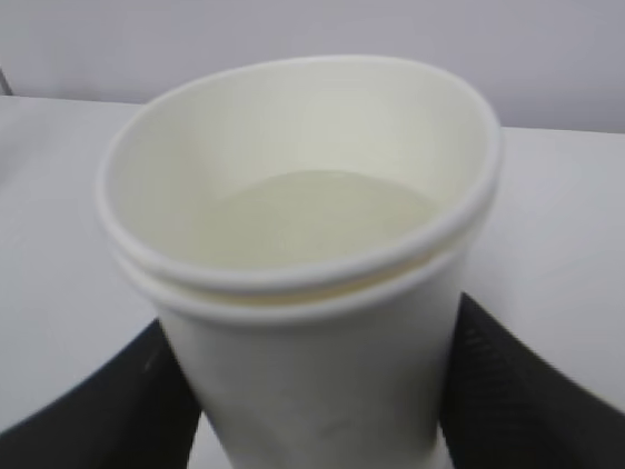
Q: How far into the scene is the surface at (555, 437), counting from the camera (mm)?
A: Approximately 68 millimeters.
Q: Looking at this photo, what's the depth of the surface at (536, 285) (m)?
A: I'd estimate 0.192 meters.
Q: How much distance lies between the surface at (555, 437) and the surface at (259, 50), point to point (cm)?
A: Close to 27.9 centimeters.
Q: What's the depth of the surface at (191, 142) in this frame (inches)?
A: That's 4.9 inches.
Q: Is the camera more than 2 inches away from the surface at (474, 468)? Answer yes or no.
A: Yes
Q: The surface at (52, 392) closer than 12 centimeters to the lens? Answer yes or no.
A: No
